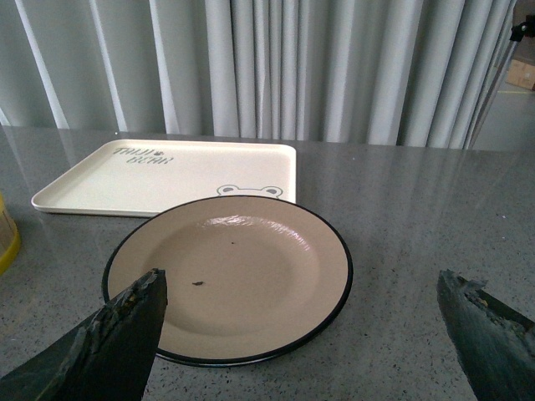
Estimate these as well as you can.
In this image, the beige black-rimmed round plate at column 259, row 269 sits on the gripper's left.
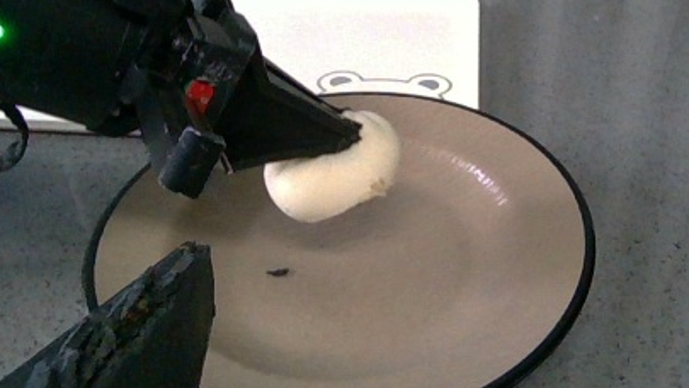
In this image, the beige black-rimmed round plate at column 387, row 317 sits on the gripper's left.
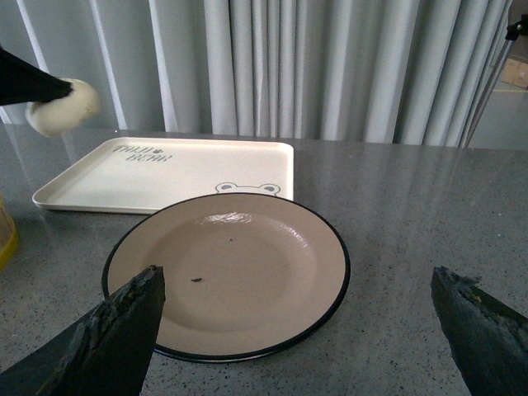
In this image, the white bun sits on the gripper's left.
